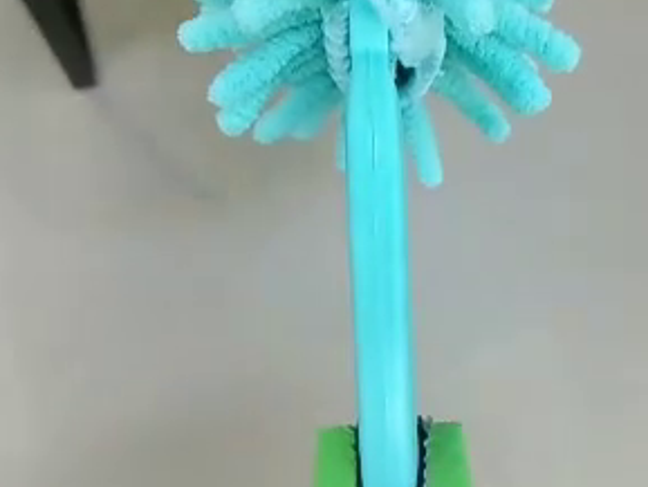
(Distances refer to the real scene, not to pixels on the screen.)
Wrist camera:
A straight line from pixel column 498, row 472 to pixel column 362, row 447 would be 11 inches long.
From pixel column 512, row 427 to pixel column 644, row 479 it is 3 inches.
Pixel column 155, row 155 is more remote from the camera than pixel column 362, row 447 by 10 inches.
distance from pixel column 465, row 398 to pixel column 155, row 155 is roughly 7 inches
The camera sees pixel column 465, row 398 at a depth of 15 inches.
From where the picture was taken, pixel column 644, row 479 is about 16 inches away.
